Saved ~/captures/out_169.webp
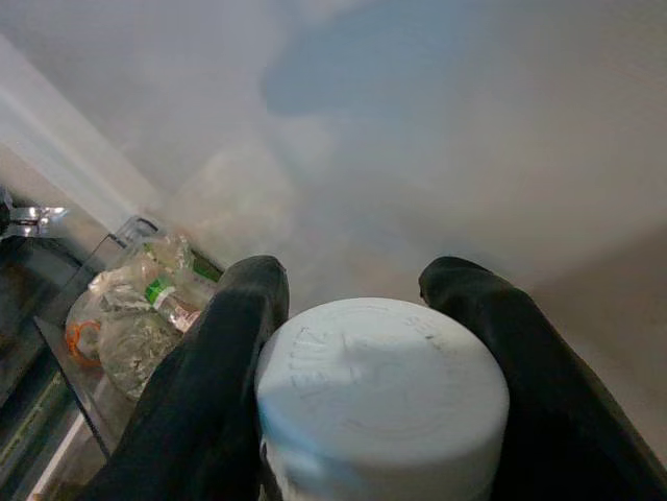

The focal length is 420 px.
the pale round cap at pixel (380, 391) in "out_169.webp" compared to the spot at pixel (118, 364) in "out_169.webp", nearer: The pale round cap at pixel (380, 391) in "out_169.webp"
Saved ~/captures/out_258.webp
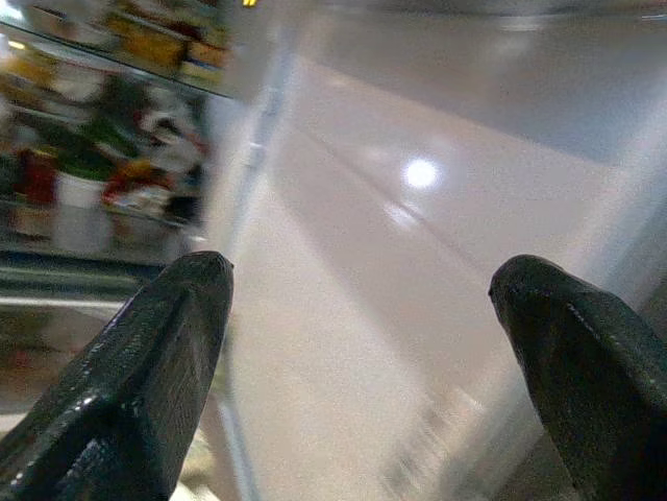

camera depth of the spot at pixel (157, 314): 6.7 cm
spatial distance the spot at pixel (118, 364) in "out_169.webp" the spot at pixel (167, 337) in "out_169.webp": 4.0 cm
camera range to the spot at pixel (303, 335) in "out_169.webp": 6.8 cm
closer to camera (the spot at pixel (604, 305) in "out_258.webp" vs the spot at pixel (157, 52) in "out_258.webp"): The spot at pixel (604, 305) in "out_258.webp"
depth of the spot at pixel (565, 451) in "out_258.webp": 7.4 cm
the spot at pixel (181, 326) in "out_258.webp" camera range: 6.7 cm
